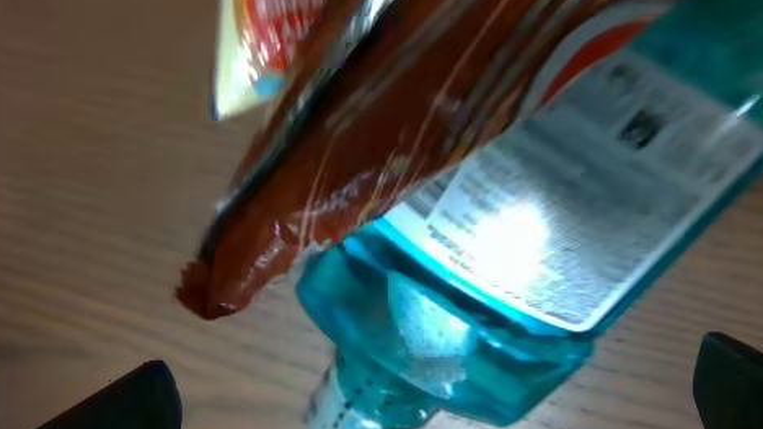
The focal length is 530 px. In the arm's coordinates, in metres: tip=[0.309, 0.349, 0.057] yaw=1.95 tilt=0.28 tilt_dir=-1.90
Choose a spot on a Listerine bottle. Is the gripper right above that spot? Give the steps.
Listerine bottle: at (468, 294)
Where the gripper would land: (443, 330)
Offset right in the image ≈ 0.005 m
Offset up in the image ≈ 0.010 m
Image right, in the arm's axes = (cos(yaw), sin(yaw)) = (cos(1.95), sin(1.95)) = (-0.370, 0.929)
Image up, in the arm's axes = (-sin(yaw), cos(yaw)) = (-0.929, -0.370)
Move = offset right * image right + offset up * image up = 0.005 * (-0.370, 0.929) + 0.010 * (-0.929, -0.370) = (-0.011, 0.001) m
Target = tip + move = (0.309, 0.349) + (-0.011, 0.001) = (0.298, 0.350) m
Distance to move = sqrt((-0.011)^2 + 0.001^2) = 0.011 m
Lined up (within 0.02 m)? 0.011 < 0.02, so yes
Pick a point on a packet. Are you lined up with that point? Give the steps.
Packet: at (498, 10)
Where the gripper would land: (443, 330)
Offset right in the image ≈ 0.011 m
Offset up in the image ≈ 0.066 m
Image right, in the arm's axes = (cos(yaw), sin(yaw)) = (cos(1.95), sin(1.95)) = (-0.370, 0.929)
Image up, in the arm's axes = (-sin(yaw), cos(yaw)) = (-0.929, -0.370)
Move = offset right * image right + offset up * image up = 0.011 * (-0.370, 0.929) + 0.066 * (-0.929, -0.370) = (-0.065, -0.014) m
Target = tip + move = (0.309, 0.349) + (-0.065, -0.014) = (0.244, 0.335) m
Distance to move = sqrt((-0.065)^2 + (-0.014)^2) = 0.066 m
Lined up (within 0.02 m)? 0.066 >= 0.02, so no
